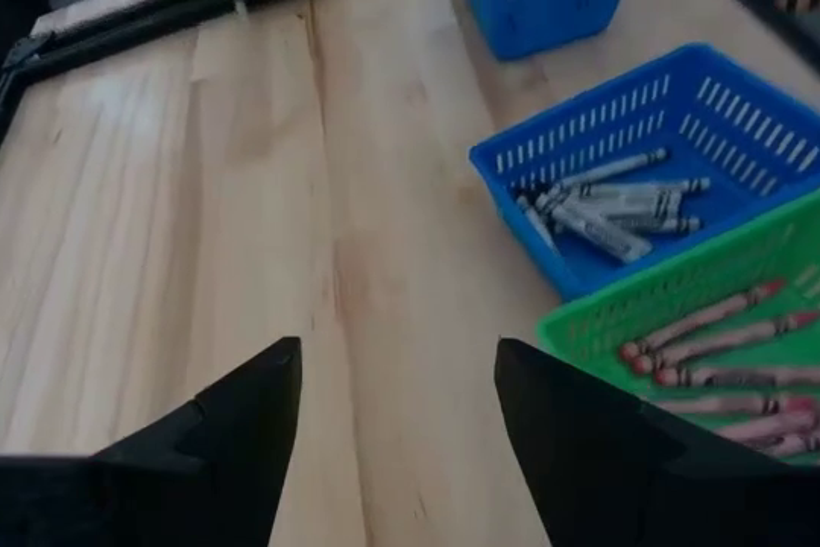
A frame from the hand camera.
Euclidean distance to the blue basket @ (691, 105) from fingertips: 0.301 m
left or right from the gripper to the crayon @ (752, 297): right
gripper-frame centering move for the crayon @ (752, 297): right by 0.191 m / down by 0.039 m
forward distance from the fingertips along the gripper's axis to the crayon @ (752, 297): 0.135 m
